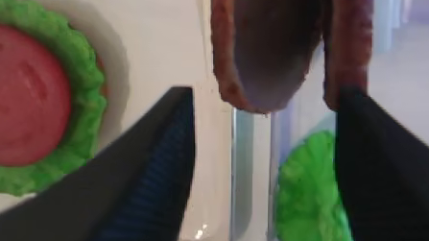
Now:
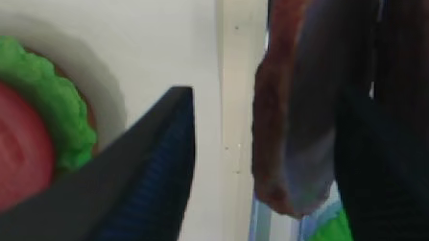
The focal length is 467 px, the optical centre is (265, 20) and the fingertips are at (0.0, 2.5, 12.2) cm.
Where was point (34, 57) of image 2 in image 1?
[51, 14]
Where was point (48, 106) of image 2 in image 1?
[64, 54]
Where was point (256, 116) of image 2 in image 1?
[213, 29]
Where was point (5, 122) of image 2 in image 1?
[31, 66]
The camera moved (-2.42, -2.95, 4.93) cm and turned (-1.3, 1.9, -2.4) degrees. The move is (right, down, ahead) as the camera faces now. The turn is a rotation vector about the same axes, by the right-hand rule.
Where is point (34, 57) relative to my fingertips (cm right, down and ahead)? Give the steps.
Match in image 1: (51, 14)
Lens distortion: small
Corrected for the turn = (51, 14) rotated by (1.3, -1.9, 2.4) degrees = (32, -6)
Shift in y = -6 - 57 = -63 px
Pixels from centre = -6 - 20 = -26 px
Depth = (focal length * move down - pixels from centre * move ahead) / shift = (467 * (-2.95) - (-26) * 4.93) / (-63) = (-1377.65 - (-128.18)) / (-63) = -1249.47 / (-63) = 19.8 cm
Right of the camera = (x - centre x) * depth / focal length = (34 - 265) * 19.8 / 467 = -9.8 cm
Down from the camera = (y - centre y) * depth / focal length = (57 - 20) * 19.8 / 467 = 1.6 cm
From the fingertips = (right, down, depth) - fingertips = (-9.8, 1.6, 19.8) - (0.0, 2.5, 12.2) = (-9.8, -0.9, 7.6) cm
Between the fingers? no
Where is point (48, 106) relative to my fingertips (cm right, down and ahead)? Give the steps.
Match in image 1: (64, 54)
Lens distortion: small
Corrected for the turn = (64, 54) rotated by (1.3, -1.9, 2.4) degrees = (45, 35)
Shift in y = 35 - 106 = -71 px
Pixels from centre = 35 - 20 = 15 px
Depth = (focal length * move down - pixels from centre * move ahead) / shift = (467 * (-2.95) - 15 * 4.93) / (-71) = (-1377.65 - 73.95) / (-71) = -1451.6 / (-71) = 20.4 cm
Right of the camera = (x - centre x) * depth / focal length = (48 - 265) * 20.4 / 467 = -9.5 cm
Down from the camera = (y - centre y) * depth / focal length = (106 - 20) * 20.4 / 467 = 3.8 cm
From the fingertips = (right, down, depth) - fingertips = (-9.5, 3.8, 20.4) - (0.0, 2.5, 12.2) = (-9.5, 1.3, 8.2) cm
Between the fingers? no
